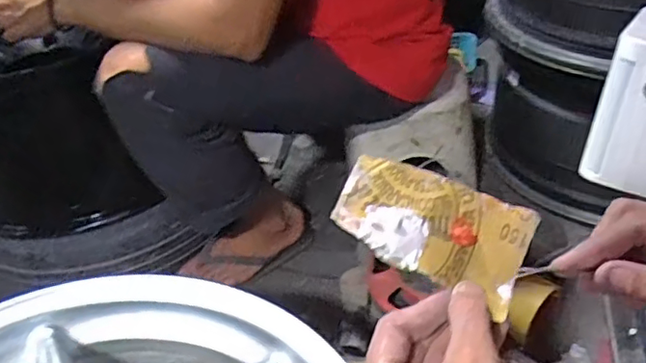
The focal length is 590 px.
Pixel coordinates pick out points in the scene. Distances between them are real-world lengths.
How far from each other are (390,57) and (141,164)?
0.374 metres

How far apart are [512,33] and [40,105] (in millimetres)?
758

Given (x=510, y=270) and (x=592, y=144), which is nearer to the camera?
(x=510, y=270)

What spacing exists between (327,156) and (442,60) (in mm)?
421

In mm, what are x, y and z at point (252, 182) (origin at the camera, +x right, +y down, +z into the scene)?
(-104, 1, 870)

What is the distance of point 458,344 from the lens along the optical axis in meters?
0.288

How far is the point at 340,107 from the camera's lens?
0.937 meters

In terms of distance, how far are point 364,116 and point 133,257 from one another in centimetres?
43.7

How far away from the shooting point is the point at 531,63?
37.18 inches

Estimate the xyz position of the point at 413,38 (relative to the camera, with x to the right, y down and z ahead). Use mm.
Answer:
(127, -201, 830)

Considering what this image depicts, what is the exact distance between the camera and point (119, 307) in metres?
0.548

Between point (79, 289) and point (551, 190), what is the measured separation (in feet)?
2.644

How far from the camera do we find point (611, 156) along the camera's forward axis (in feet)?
2.008

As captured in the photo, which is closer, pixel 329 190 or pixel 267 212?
pixel 267 212

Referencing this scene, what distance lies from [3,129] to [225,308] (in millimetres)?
602

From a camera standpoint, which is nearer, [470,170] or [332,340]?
[332,340]

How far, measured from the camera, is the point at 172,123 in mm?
751

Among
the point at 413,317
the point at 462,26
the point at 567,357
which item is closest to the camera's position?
the point at 413,317

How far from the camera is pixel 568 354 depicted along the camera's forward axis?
814 millimetres

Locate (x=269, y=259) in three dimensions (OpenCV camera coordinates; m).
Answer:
(-0.091, 0.133, 1.008)

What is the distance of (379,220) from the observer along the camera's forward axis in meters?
0.338

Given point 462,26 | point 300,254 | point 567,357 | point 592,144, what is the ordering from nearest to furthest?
1. point 592,144
2. point 567,357
3. point 300,254
4. point 462,26

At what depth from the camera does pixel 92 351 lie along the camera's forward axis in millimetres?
549
